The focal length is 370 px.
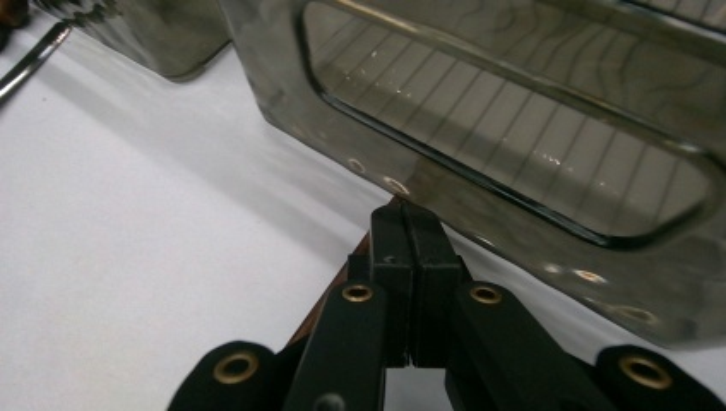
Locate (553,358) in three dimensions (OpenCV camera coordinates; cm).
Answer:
(2.8, 2.2, 5.3)

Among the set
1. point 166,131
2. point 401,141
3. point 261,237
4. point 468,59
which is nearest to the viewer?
point 468,59

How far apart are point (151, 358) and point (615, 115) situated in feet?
0.398

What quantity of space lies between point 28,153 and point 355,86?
133 millimetres

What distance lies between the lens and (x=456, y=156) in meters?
0.088

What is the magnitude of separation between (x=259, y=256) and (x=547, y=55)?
92mm

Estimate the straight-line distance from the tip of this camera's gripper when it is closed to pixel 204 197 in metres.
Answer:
0.064

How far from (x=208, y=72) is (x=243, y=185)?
0.194ft

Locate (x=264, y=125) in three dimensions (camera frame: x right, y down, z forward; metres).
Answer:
(-0.036, -0.030, 0.138)

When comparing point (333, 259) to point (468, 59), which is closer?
point (468, 59)

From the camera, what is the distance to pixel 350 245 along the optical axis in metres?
0.115

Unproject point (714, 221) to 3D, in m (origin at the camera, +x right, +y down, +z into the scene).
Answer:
(0.056, 0.003, 0.059)

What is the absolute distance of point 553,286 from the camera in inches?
4.08

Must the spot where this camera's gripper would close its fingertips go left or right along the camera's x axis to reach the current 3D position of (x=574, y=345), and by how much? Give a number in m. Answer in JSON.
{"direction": "right", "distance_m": 0.047}

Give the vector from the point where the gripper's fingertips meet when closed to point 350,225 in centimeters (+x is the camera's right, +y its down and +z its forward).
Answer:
(-1.3, 0.0, 0.6)

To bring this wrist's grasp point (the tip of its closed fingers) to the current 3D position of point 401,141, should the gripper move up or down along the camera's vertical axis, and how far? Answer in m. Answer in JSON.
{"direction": "up", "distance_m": 0.023}

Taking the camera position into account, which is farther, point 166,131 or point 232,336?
point 166,131

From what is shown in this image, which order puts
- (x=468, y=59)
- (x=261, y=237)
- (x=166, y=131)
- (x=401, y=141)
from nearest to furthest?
(x=468, y=59) < (x=401, y=141) < (x=261, y=237) < (x=166, y=131)

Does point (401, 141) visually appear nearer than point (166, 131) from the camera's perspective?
Yes

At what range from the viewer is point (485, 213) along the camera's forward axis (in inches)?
3.75

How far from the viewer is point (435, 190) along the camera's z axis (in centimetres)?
10.0

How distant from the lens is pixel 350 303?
0.064 meters

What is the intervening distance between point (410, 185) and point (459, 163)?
0.048 ft

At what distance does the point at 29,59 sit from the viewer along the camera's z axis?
160 mm

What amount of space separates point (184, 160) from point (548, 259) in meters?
0.122

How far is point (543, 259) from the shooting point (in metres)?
0.096

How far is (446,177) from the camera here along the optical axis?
0.308 feet
